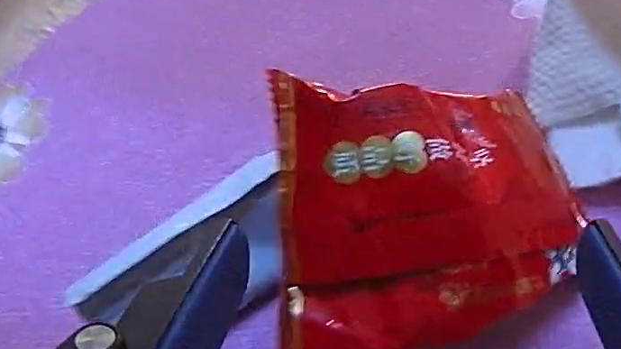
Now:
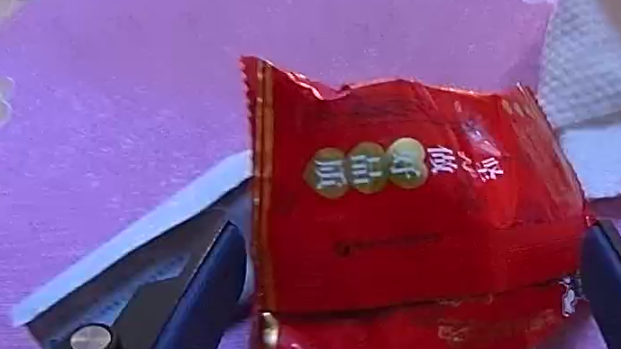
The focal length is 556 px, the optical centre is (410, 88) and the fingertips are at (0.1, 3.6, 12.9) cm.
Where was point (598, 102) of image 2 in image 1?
[581, 103]
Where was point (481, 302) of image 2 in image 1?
[477, 269]
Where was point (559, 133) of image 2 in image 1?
[546, 131]
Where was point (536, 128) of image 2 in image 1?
[523, 125]
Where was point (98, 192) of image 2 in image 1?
[135, 195]
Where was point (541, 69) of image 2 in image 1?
[529, 77]
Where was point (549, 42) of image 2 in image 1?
[536, 52]
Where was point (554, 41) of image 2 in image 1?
[540, 51]
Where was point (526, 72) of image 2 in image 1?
[516, 80]
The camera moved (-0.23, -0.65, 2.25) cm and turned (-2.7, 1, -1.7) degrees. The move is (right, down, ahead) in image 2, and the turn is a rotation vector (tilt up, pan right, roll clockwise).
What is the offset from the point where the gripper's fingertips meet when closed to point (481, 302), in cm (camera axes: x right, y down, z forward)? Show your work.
In image 1: (477, 269)
Lens distortion: significant, but it mostly cancels in the depth
Without the rotation = (477, 269) rotated by (2.7, -1, 1.7) degrees = (461, 242)
Parallax in y = 242 - 302 = -60 px
Pixels from centre = 242 - 88 = 154 px
Depth = (focal length · move down - pixels from centre · move ahead) / parallax = (556 · (-0.65) - 154 · 2.25) / (-60) = (-361.4 - 346.5) / (-60) = -707.9 / (-60) = 11.8 cm
Right of the camera ≈ 1.6 cm
Down from the camera ≈ 4.8 cm
Offset = (right, down, depth) - fingertips = (1.6, 4.8, 11.8) - (0.1, 3.6, 12.9) = (1.5, 1.2, -1.1) cm
Would the fingertips close on that exact spot? yes
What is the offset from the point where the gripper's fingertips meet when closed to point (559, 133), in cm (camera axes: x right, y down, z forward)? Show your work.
In image 1: (546, 131)
Lens distortion: small
Without the rotation = (546, 131) rotated by (2.7, -1, 1.7) degrees = (534, 108)
Parallax in x = 534 - 559 = -25 px
Pixels from centre = 534 - 410 = 124 px
Depth = (focal length · move right - pixels from centre · move ahead) / parallax = (556 · (-0.23) - 124 · 2.25) / (-25) = (-127.88 - 279) / (-25) = -406.88 / (-25) = 16.3 cm
Right of the camera = (x - centre x) · depth / focal length = (559 - 410) · 16.3 / 556 = 4.4 cm
Down from the camera = (y - centre y) · depth / focal length = (133 - 88) · 16.3 / 556 = 1.3 cm
Offset = (right, down, depth) - fingertips = (4.4, 1.3, 16.3) - (0.1, 3.6, 12.9) = (4.3, -2.3, 3.4) cm
Would the fingertips close on that exact spot? no
